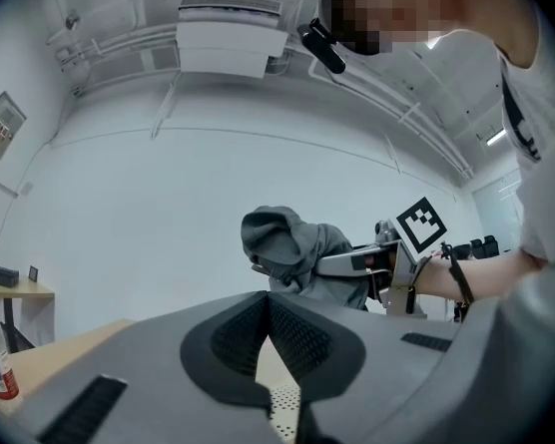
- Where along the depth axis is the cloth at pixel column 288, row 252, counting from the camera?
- 0.183m
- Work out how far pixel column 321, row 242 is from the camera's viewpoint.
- 0.192m
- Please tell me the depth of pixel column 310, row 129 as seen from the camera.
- 1.386m
